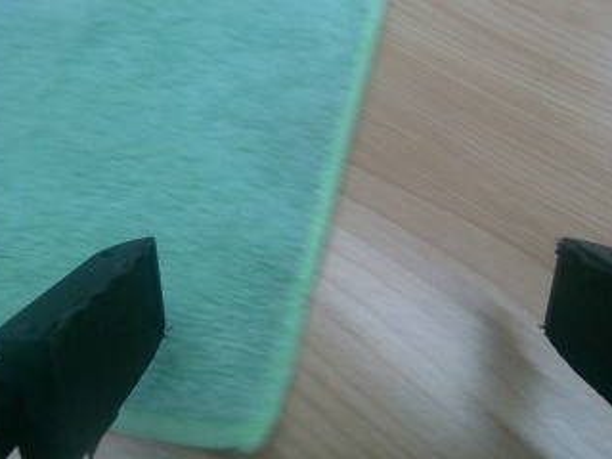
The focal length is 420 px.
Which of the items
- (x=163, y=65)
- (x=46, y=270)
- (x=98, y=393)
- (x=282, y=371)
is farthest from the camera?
(x=163, y=65)

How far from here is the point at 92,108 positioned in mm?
164

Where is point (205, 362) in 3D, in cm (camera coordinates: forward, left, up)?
(11.6, 2.8, -3.7)

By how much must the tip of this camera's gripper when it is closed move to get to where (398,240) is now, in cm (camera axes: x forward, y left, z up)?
(1.4, -1.7, 0.3)

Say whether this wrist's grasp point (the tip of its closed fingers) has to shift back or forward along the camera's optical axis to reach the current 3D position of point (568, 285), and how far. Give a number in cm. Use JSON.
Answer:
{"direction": "back", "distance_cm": 3.1}

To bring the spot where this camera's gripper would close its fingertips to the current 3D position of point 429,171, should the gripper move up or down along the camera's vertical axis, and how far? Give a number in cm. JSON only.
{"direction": "up", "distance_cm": 2.6}

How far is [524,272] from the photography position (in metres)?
0.12

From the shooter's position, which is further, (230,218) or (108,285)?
(230,218)

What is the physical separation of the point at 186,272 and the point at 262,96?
0.239ft

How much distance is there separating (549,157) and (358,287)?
7.7 cm

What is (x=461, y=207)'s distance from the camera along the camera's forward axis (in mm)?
129

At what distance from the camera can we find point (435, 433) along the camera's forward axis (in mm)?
103

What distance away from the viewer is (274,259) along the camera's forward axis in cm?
12.8

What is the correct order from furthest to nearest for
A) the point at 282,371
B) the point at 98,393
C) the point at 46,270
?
the point at 46,270, the point at 282,371, the point at 98,393

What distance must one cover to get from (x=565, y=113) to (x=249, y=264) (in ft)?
0.39

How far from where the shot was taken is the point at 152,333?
0.09 meters

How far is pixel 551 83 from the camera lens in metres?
0.15

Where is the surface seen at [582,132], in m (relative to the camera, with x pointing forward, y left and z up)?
(0.137, -0.093, 0.033)

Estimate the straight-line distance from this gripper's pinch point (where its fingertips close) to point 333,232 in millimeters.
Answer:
19

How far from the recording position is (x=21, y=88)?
0.17 m

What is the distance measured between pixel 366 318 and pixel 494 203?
0.06m

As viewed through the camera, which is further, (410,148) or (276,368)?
(410,148)

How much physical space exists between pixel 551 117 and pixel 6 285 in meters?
0.19

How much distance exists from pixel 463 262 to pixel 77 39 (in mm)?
185

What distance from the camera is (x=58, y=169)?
0.15m

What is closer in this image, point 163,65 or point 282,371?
point 282,371

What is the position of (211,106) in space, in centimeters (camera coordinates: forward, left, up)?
(15.8, 3.6, 4.7)
